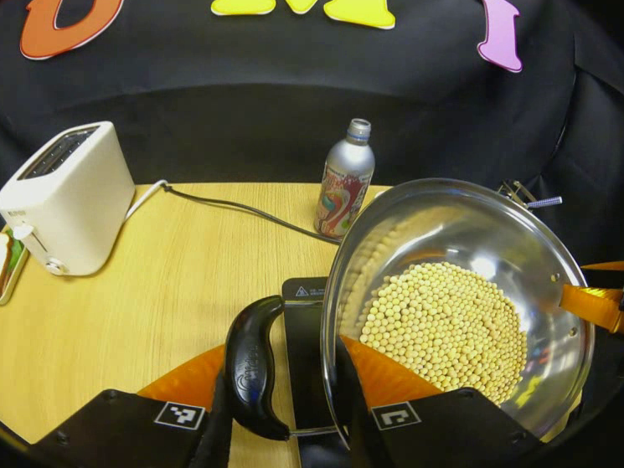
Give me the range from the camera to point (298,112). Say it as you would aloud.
Fifty-two centimetres
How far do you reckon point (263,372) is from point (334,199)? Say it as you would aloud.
Twenty-seven centimetres
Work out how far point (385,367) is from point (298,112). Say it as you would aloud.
Fifty-five centimetres
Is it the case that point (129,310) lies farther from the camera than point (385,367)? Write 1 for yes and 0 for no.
1
